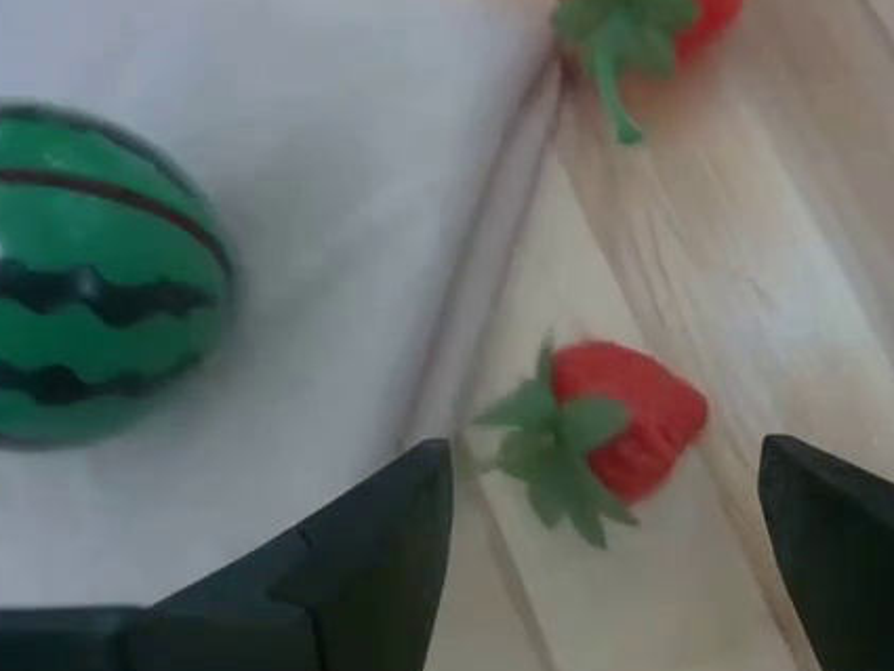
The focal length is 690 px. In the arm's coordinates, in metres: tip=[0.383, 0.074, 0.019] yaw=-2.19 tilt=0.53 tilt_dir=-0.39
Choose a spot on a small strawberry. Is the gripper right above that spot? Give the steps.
Small strawberry: pixel (604, 417)
Spot straight below the gripper: (610, 459)
Gap right in the image: about -0.001 m
Gap up in the image: about 0.007 m
Image right, in the arm's axes = (cos(yaw), sin(yaw)) = (cos(-2.19), sin(-2.19)) = (-0.580, -0.814)
Image up, in the arm's axes = (-sin(yaw), cos(yaw)) = (0.814, -0.580)
Move = gap right * image right + gap up * image up = -0.001 * (-0.580, -0.814) + 0.007 * (0.814, -0.580) = (0.006, -0.003) m
Target = tip + move = (0.383, 0.074) + (0.006, -0.003) = (0.389, 0.071) m
Distance to move = sqrt(0.006^2 + (-0.003)^2) = 0.007 m
Lined up (within 0.02 m)? 0.007 < 0.02, so yes
